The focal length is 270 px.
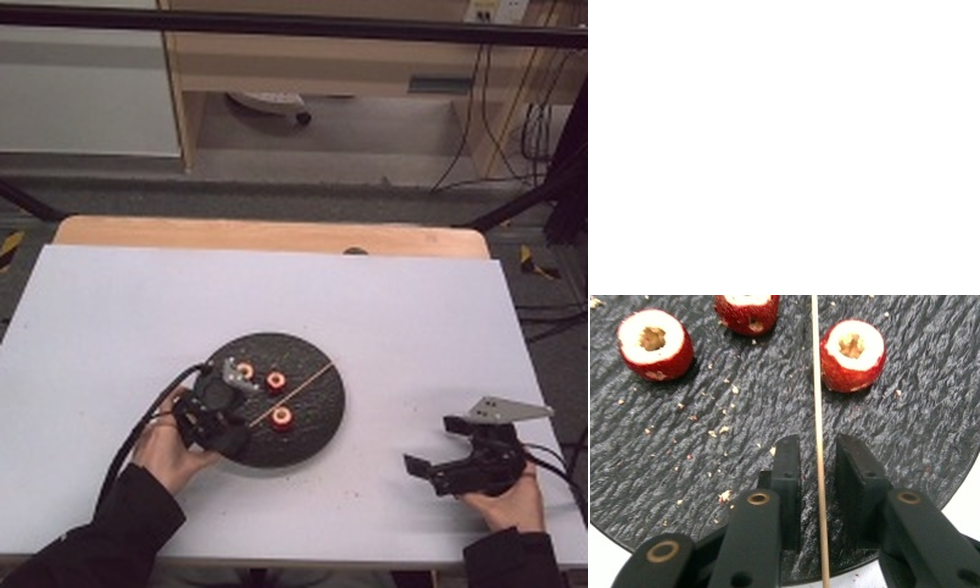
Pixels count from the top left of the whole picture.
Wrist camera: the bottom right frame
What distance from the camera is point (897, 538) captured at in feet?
0.198

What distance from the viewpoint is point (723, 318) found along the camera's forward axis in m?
0.122

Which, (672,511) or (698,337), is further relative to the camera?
(698,337)

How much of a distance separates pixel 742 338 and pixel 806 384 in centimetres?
4.0

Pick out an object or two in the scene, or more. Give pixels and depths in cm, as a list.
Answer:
- cored red fruits (852,354): 11.2 cm
- black slate plate (924,434): 11.6 cm
- bamboo skewer (816,387): 12.6 cm

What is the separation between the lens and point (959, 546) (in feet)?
0.168

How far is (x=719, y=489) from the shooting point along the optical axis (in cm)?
11.3

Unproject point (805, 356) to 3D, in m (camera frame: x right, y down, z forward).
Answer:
(0.010, -0.042, 0.132)

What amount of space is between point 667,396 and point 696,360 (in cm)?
2.3

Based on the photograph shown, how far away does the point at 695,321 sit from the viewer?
13.4 cm

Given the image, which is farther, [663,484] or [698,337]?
[698,337]

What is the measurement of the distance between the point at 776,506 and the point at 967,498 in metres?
0.110

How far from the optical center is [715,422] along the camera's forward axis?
12.3 cm

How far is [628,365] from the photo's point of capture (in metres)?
0.113

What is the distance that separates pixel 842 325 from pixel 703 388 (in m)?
0.070

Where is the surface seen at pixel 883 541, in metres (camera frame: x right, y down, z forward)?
(0.027, 0.027, 0.071)

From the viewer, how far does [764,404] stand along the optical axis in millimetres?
126
